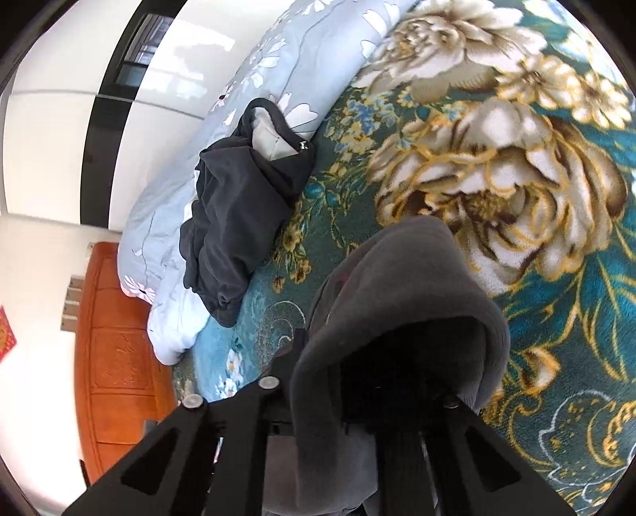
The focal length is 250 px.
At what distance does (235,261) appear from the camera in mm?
378

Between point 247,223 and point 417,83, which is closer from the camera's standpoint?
point 417,83

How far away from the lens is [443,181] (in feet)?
0.595

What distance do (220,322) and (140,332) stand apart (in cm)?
108.6

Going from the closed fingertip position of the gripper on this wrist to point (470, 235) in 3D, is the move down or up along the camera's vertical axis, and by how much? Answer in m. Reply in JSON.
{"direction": "up", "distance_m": 0.065}

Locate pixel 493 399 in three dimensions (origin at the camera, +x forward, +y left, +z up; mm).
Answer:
(128, -130, -94)

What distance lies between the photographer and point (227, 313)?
46.7cm

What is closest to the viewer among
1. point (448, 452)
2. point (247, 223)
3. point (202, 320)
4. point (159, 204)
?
point (448, 452)

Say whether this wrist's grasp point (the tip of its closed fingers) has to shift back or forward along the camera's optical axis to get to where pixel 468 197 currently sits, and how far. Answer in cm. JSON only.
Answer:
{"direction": "forward", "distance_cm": 3.5}

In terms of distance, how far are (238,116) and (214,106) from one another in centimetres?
62.6

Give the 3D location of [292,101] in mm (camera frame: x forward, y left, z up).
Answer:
(311, 38, 266)

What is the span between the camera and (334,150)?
0.970 ft

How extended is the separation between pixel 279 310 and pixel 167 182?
0.892 meters

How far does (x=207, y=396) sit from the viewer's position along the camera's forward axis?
0.617 m

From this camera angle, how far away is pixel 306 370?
0.065m

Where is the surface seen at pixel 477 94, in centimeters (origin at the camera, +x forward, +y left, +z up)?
(14.8, -15.3, 17.0)

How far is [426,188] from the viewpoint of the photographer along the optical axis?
19.5cm

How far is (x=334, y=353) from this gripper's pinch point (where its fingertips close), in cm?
6.7

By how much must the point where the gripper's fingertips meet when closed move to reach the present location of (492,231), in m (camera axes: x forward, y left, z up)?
(0.019, -0.130, 0.067)

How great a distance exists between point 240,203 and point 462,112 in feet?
0.983

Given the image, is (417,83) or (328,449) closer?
(328,449)

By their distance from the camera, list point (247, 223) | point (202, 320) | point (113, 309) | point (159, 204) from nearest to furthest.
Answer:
point (247, 223)
point (202, 320)
point (159, 204)
point (113, 309)

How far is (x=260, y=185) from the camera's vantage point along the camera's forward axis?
12.60 inches

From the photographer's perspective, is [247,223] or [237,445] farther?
[247,223]

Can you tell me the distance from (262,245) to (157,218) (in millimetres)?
726

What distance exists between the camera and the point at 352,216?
26.1 cm

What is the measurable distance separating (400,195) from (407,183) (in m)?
0.013
